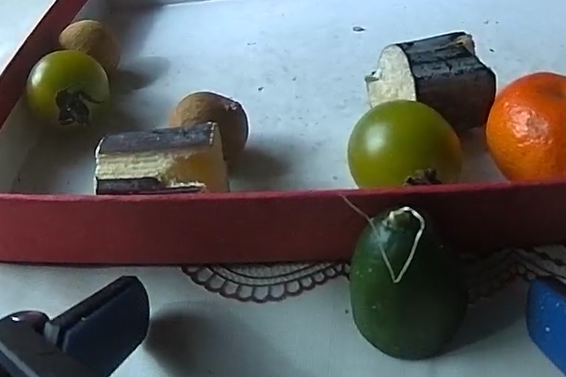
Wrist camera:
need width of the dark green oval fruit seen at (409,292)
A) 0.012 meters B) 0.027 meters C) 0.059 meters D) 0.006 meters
B)
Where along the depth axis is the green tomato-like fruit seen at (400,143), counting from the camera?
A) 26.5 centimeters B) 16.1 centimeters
B)
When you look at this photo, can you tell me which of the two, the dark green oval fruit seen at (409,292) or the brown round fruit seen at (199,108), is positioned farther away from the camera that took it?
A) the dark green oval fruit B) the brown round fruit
B)
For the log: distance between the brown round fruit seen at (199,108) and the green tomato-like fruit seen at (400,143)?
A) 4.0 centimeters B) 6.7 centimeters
B)
